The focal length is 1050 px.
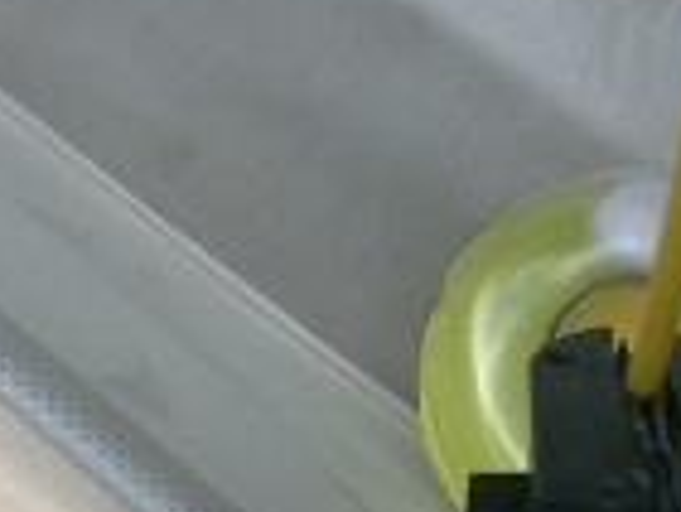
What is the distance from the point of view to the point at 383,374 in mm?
291

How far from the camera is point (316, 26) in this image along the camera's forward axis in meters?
0.305

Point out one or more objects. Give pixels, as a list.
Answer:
- yellow ring [495,355]

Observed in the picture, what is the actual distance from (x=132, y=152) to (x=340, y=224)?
2.46 inches

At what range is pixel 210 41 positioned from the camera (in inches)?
12.26

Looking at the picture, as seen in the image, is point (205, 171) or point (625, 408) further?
point (205, 171)

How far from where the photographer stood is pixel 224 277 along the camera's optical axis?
30.3cm

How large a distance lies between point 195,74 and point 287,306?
0.070 meters

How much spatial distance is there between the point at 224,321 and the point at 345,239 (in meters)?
0.040

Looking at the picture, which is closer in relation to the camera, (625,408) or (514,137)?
(625,408)

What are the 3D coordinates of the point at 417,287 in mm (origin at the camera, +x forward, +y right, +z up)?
(292, 22, -9)

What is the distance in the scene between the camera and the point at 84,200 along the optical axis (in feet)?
1.008

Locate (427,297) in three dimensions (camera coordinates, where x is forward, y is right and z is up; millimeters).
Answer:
(291, 25, -11)

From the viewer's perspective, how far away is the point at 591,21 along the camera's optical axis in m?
0.288

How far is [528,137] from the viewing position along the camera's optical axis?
28.9cm

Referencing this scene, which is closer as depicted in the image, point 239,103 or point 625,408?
point 625,408

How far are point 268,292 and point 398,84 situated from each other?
68 mm

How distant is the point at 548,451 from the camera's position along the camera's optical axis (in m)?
0.087
